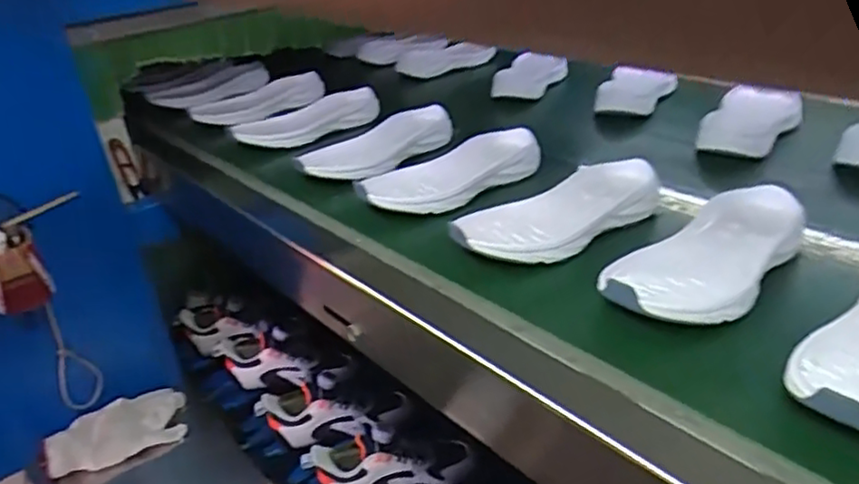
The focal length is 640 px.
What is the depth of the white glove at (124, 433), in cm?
91.3
